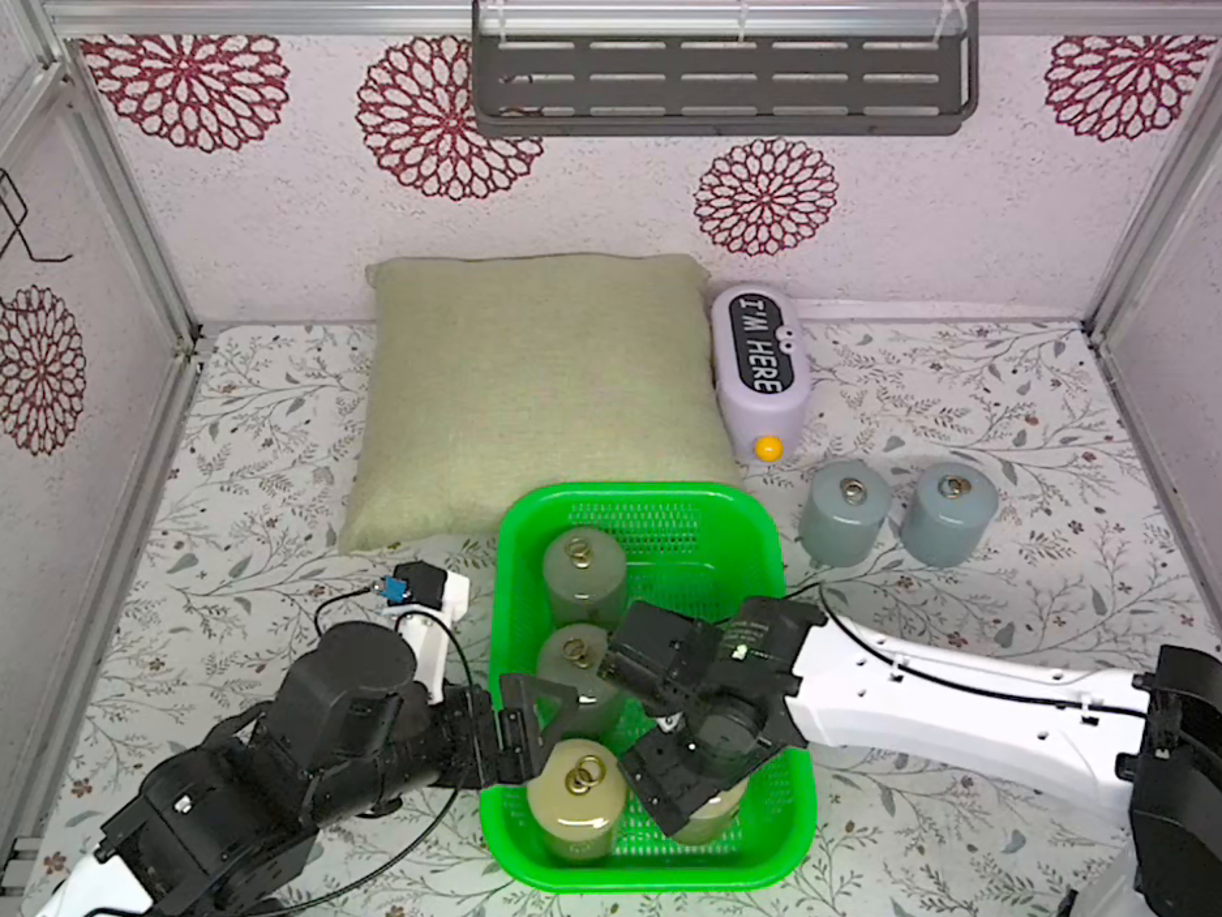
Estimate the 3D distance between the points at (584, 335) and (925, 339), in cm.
47.0
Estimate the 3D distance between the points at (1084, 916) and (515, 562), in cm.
52.2
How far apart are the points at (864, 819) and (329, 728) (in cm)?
54.1
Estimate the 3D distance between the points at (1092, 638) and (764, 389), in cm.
40.8
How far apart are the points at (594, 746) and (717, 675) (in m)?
0.26
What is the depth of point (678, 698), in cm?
65.0
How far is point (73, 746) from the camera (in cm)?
91.7
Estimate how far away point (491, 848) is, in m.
0.75
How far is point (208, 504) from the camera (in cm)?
107.9
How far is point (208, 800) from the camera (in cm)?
50.9
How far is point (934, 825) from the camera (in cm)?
85.4
